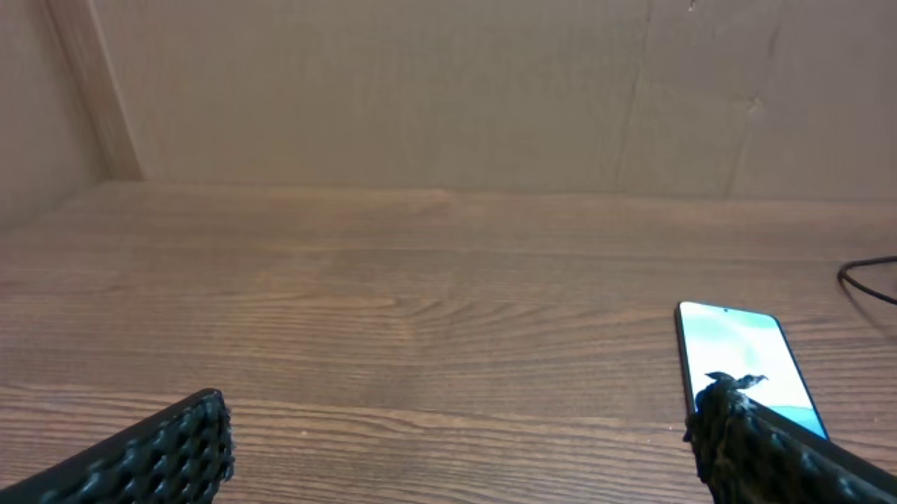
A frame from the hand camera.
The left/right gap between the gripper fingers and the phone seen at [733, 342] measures 21.6 centimetres to the right.
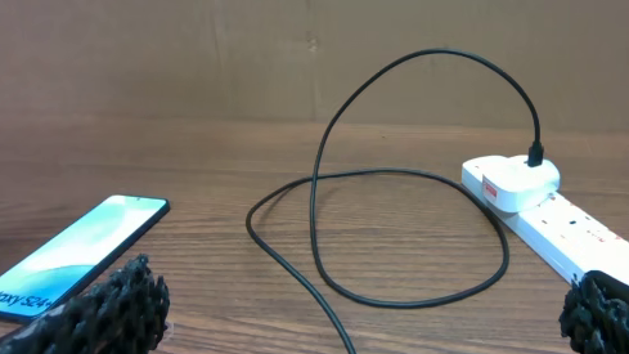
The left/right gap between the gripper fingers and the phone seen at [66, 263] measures 27.2 centimetres to the left.
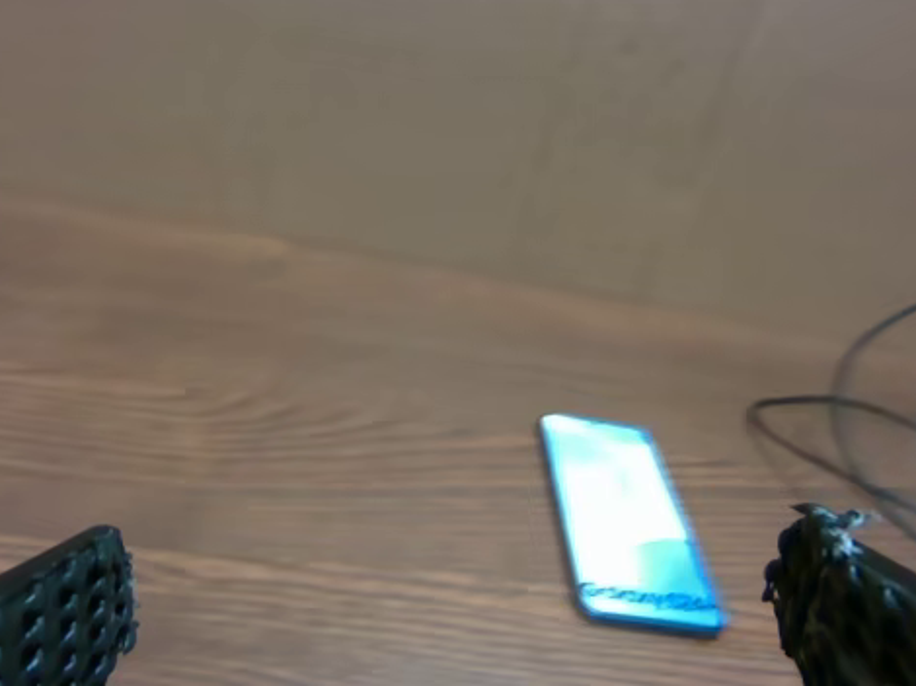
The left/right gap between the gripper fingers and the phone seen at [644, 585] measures 10.6 centimetres to the right.
